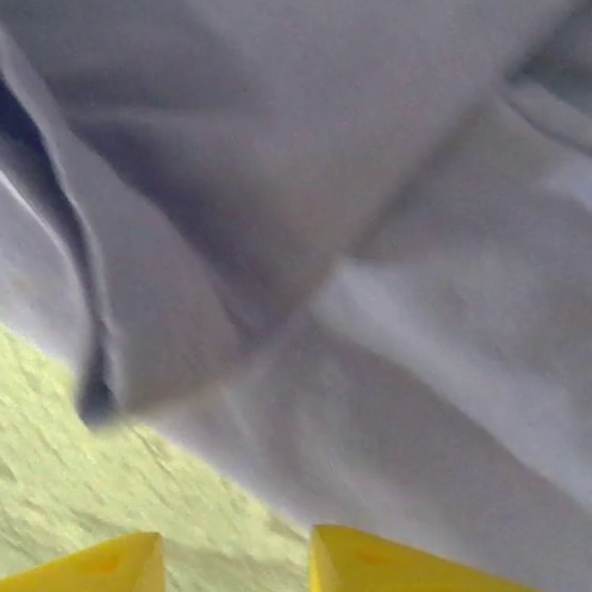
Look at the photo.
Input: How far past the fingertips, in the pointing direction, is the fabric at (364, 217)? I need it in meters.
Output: About 0.030m
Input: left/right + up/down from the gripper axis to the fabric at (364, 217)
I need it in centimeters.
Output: Right 2.1cm and up 4.5cm
